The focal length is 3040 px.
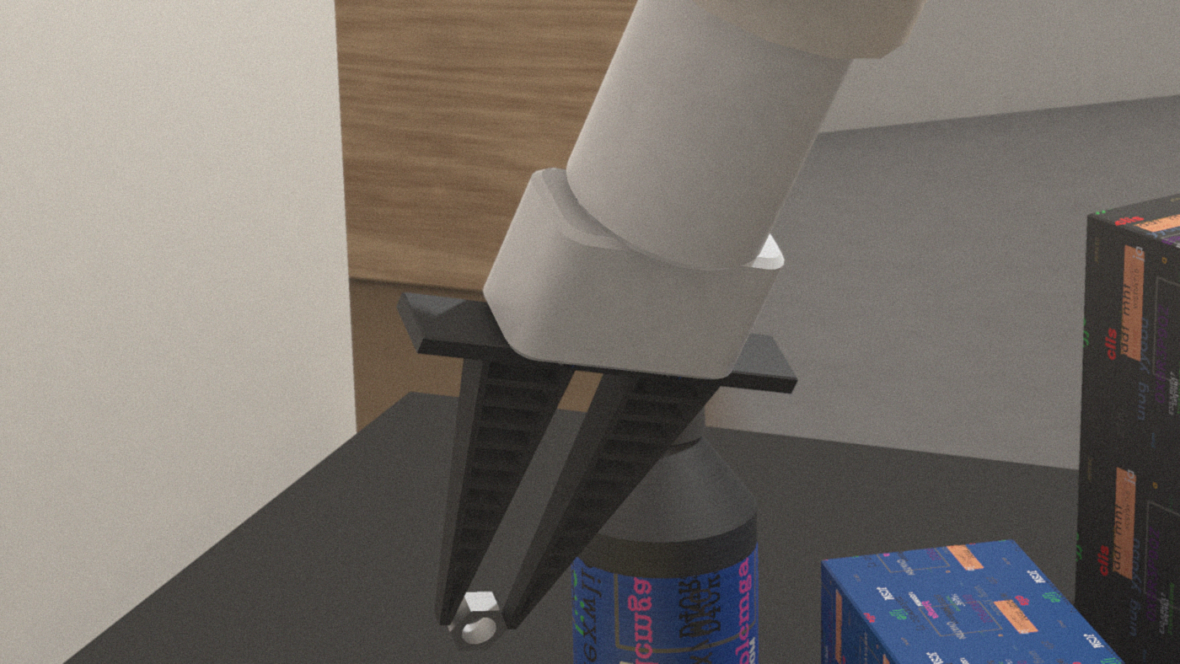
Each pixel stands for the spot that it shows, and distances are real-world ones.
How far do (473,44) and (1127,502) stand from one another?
237.1 cm

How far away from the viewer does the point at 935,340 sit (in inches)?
131.11

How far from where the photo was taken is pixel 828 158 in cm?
402.7

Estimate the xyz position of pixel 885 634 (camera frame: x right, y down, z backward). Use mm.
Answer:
(98, 100, -1007)

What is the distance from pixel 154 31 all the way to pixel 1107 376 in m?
0.42

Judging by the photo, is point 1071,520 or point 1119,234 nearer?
point 1119,234

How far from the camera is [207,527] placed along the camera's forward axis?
134.8 cm

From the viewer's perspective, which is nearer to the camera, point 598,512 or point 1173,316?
point 598,512

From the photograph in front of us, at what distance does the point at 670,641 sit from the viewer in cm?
104.1

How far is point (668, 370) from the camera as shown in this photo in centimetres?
84.3

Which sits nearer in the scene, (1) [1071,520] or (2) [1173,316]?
(2) [1173,316]

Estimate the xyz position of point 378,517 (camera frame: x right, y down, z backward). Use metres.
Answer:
(-0.090, 0.080, -1.302)

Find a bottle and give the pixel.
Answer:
(673, 567)

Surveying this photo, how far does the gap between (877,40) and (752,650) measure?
0.35 meters

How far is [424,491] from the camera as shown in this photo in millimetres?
1329

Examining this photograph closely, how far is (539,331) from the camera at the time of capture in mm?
819

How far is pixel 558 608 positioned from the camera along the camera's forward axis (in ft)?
3.96

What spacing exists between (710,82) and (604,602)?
0.31 meters
